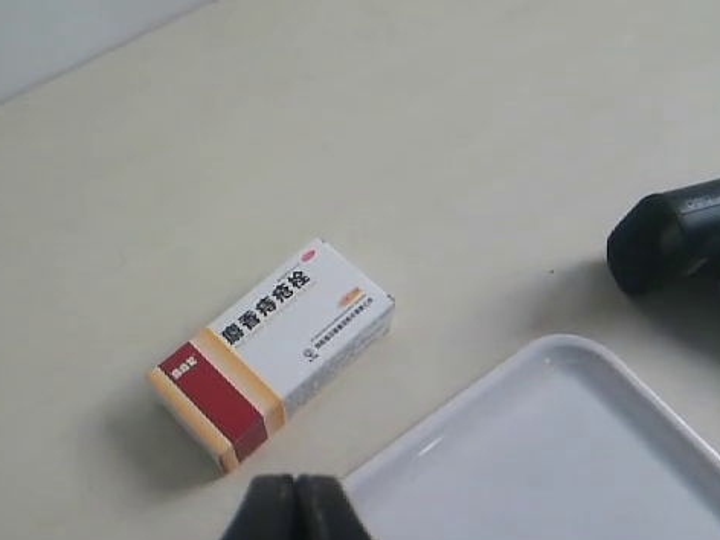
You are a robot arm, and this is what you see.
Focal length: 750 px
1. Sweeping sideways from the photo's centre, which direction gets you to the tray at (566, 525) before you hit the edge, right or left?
right
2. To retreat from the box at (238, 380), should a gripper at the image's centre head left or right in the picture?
right
